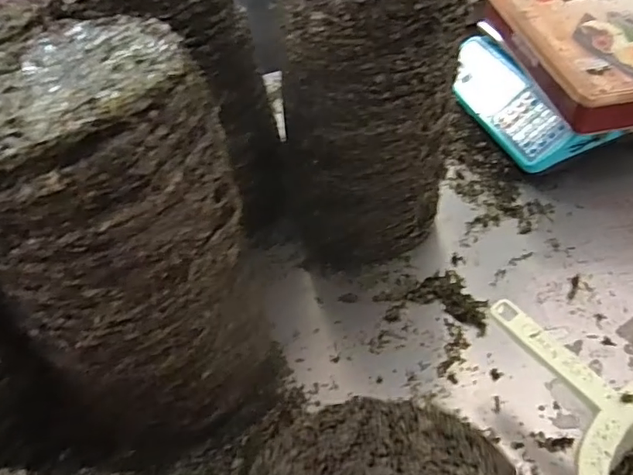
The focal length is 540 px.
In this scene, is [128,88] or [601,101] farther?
[601,101]

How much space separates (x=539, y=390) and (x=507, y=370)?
0.04 m

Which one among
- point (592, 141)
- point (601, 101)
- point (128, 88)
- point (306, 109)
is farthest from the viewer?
point (592, 141)

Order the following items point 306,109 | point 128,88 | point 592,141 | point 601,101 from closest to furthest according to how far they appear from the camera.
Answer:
1. point 128,88
2. point 306,109
3. point 601,101
4. point 592,141

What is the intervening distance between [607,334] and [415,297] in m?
0.22

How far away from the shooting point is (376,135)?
1.855 ft

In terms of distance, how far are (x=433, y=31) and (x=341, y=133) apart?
139mm

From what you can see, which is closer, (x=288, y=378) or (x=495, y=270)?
(x=288, y=378)

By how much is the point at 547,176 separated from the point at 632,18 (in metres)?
0.29

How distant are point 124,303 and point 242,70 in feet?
1.15

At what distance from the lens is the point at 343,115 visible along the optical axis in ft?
1.81

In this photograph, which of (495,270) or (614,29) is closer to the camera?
(495,270)

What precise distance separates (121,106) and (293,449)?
25.8cm

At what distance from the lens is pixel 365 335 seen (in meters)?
0.65

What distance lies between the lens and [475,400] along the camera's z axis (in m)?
0.57

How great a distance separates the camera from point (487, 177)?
81.9 cm

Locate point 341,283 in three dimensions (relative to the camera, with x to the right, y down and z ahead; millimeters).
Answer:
(35, 59, 711)

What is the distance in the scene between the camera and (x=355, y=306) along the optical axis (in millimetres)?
683

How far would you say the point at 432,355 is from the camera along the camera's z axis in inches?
24.25

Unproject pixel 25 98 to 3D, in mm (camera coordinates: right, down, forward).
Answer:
(-198, -96, 383)

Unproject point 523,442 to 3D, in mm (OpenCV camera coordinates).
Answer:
(206, 201, 536)

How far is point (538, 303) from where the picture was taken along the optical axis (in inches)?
25.50

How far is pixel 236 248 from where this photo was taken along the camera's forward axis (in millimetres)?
498
